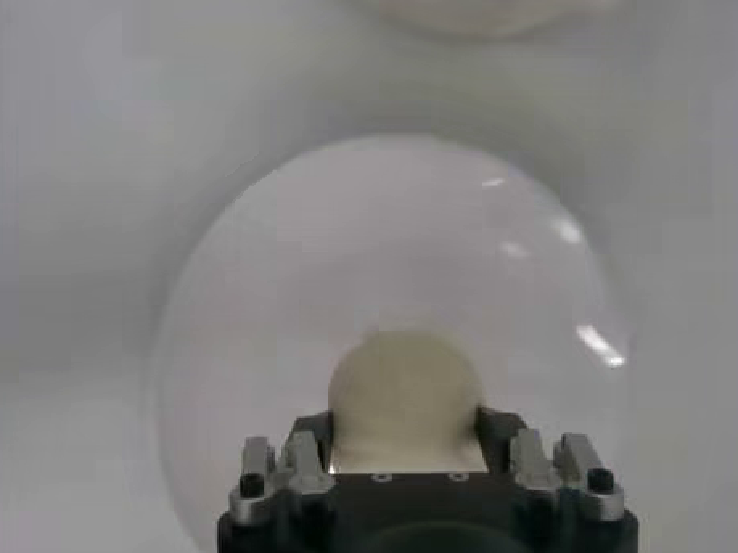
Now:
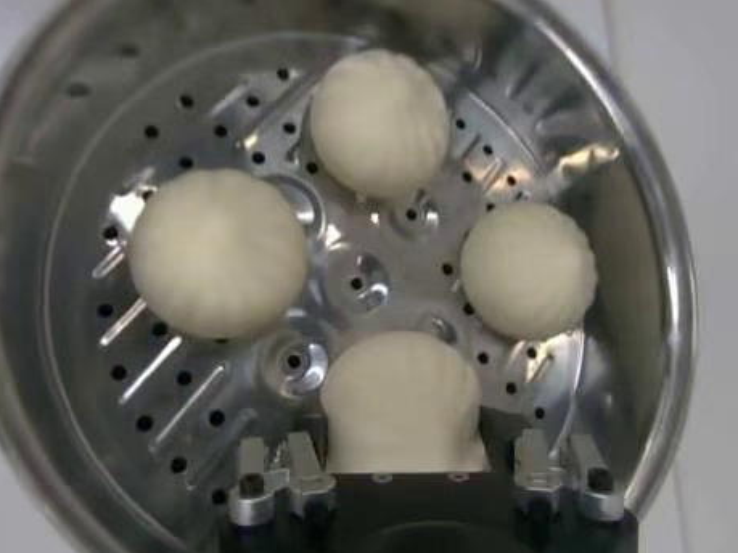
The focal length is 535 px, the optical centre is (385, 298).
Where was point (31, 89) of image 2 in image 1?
out of view
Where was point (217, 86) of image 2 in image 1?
out of view
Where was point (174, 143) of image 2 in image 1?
out of view
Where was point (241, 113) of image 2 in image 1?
out of view
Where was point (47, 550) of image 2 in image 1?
out of view
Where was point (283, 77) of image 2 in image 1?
out of view
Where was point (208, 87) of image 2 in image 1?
out of view
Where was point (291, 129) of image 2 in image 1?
out of view
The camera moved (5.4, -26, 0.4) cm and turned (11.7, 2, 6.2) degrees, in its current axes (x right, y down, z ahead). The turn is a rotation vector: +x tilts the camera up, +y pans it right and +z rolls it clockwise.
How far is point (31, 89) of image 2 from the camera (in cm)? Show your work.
In image 1: out of view, so can't triangulate
Estimated depth ≈ 18.0 cm
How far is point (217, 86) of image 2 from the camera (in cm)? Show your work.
In image 1: out of view, so can't triangulate
Estimated depth ≈ 27.1 cm
